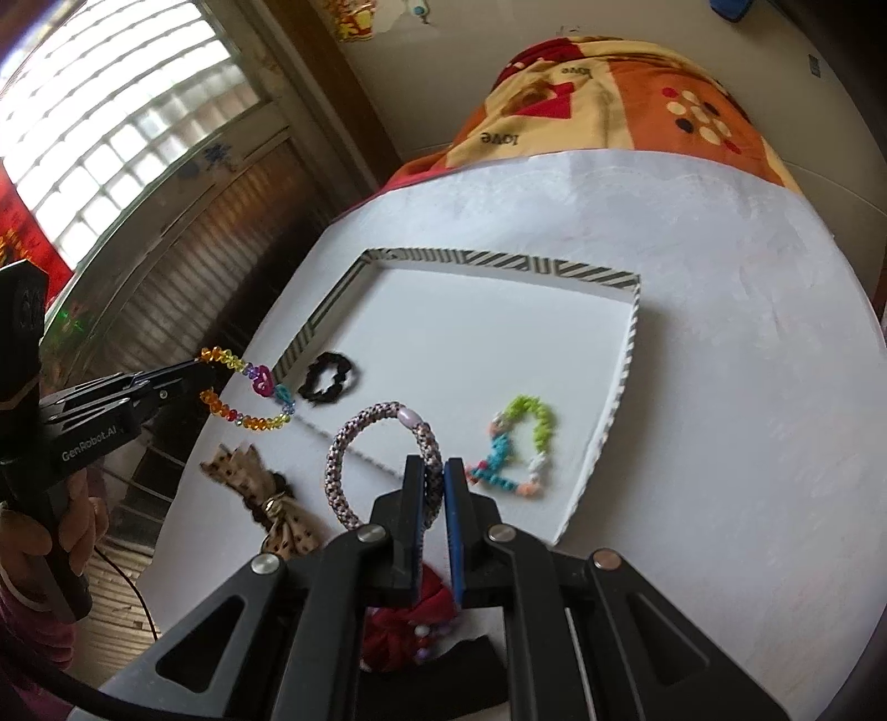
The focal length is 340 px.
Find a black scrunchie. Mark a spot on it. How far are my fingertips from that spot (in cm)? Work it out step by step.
Where the fingertips would meet: at (431, 472), depth ≈ 12.9 cm
Black scrunchie: at (325, 361), depth ≈ 36.9 cm
Ahead = object depth - fingertip depth = 36.9 - 12.9 = 24.0 cm
Right of the fingertips ≈ -11.6 cm
Down from the fingertips ≈ -5.6 cm
Straight-line distance = sqrt(ahead^2 + right^2 + down^2) = sqrt(24.0^2 + (-11.6)^2 + (-5.6)^2) = 27.2 cm
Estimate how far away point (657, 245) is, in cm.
27.0
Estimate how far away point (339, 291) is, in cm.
40.1
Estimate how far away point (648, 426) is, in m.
0.21
